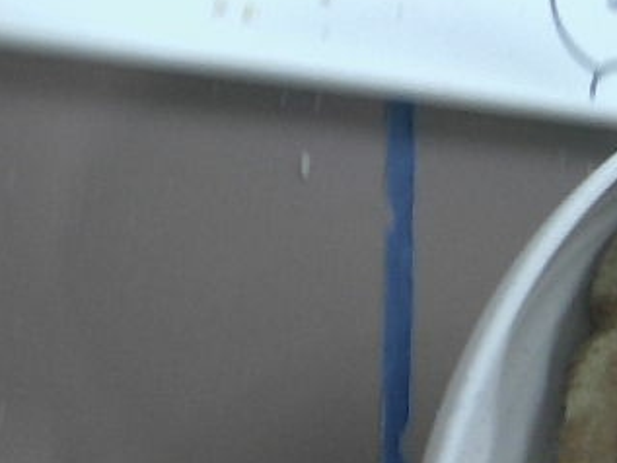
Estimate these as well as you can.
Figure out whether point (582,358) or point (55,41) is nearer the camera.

Point (582,358).

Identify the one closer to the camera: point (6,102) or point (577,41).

Point (6,102).

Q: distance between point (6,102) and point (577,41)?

Approximately 0.180 metres.

